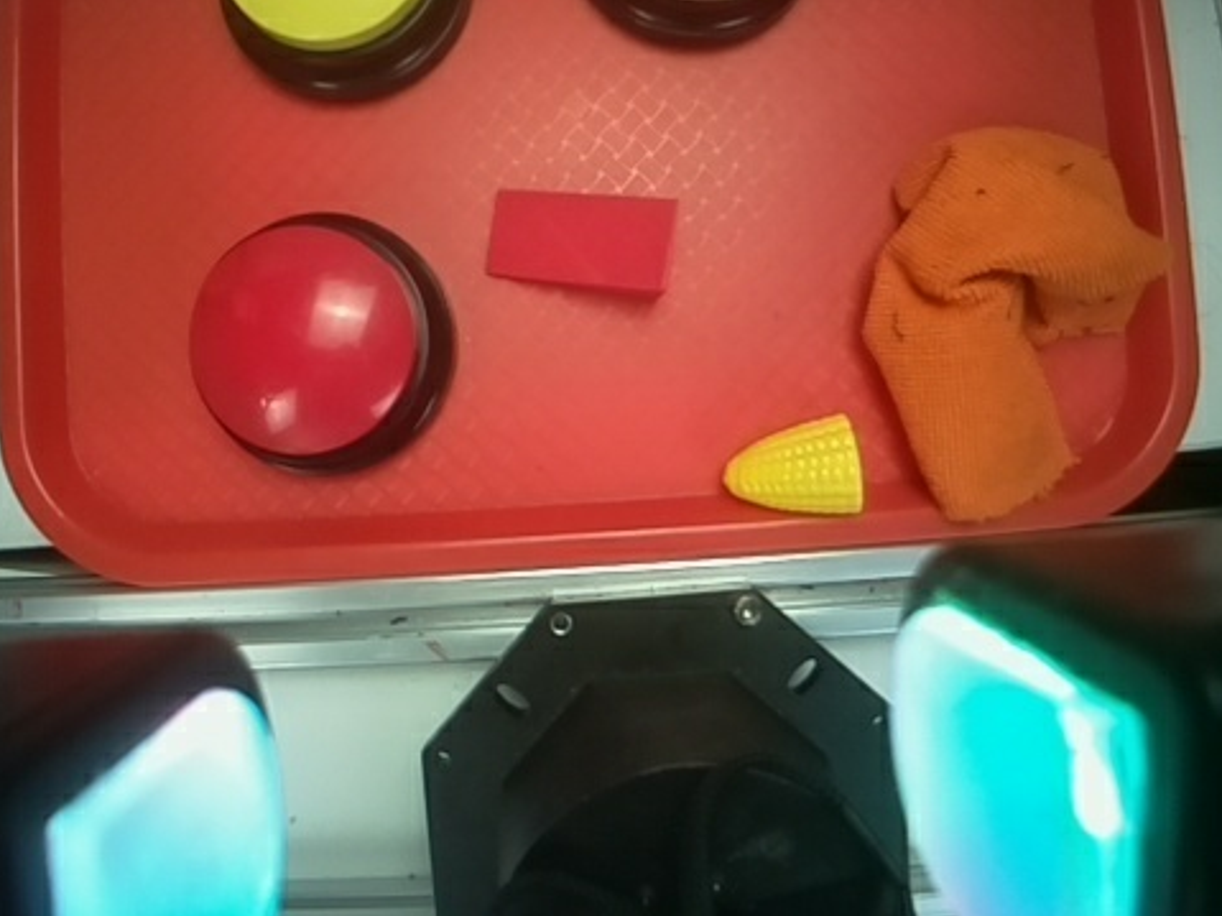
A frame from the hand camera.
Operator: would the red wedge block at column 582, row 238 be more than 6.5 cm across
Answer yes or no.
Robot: No.
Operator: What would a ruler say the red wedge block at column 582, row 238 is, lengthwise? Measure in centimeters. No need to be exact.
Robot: About 6 cm.
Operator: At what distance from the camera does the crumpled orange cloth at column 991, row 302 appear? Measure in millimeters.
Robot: About 269 mm.
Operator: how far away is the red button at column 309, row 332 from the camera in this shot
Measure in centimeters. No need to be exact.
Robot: About 26 cm.
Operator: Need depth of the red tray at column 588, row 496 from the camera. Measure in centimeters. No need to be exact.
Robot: About 29 cm.
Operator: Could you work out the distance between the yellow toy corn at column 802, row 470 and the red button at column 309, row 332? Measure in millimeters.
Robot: About 163 mm.
